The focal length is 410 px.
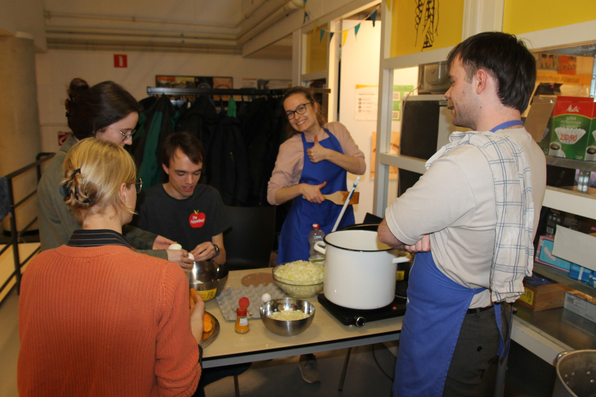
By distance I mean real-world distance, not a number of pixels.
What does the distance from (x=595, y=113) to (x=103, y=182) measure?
1523 millimetres

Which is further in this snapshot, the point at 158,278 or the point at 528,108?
the point at 528,108

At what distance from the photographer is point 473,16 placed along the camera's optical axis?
5.64 feet

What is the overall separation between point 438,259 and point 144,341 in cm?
83

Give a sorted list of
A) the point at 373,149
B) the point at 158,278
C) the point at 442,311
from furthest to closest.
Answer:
the point at 373,149
the point at 442,311
the point at 158,278

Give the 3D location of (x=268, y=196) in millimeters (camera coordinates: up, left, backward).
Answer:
(10, 182, -2498)

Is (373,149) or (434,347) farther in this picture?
(373,149)

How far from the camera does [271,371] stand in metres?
2.61

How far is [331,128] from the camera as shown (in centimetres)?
262

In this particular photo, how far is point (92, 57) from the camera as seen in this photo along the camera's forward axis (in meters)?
6.17

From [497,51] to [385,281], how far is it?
855 mm

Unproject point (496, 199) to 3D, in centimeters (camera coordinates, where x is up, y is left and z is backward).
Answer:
(0, -51, -104)

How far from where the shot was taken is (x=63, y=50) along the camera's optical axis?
6.07 metres

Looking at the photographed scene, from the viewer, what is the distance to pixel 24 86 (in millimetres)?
4773

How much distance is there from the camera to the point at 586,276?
1.45 m

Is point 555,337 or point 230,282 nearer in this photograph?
point 555,337

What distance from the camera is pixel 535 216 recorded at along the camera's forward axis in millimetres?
1204

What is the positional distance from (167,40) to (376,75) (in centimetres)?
404

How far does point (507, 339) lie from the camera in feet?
4.39

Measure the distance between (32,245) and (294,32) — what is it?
12.3ft

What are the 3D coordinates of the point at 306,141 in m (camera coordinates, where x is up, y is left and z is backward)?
(0.36, -0.05, -2.54)

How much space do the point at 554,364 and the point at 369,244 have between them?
76 centimetres

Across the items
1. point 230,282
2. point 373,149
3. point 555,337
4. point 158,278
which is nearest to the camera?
point 158,278
